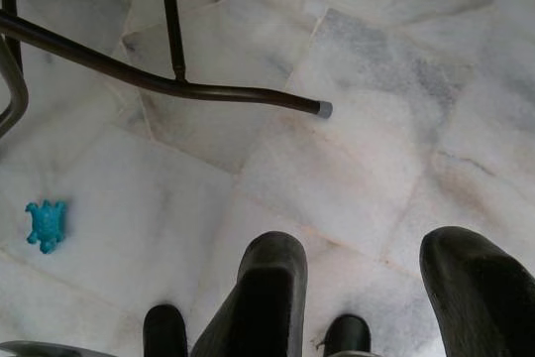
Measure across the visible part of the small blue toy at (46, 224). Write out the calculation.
True size: about 8.9 cm
Opposite edges: (46, 199), (46, 253)
Apparent size = 253 - 199 = 54 px
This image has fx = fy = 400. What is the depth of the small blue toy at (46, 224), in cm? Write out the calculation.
Distance from the camera = focal length * true size / apparent size = 400 * 8.9 / 54 = 65.9 cm
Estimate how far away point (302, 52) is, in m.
0.67
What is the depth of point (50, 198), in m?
0.67
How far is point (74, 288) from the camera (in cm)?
65.4
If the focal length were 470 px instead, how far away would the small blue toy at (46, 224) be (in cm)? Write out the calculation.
Distance from the camera = focal length * true size / apparent size = 470 * 8.9 / 54 = 77.5 cm
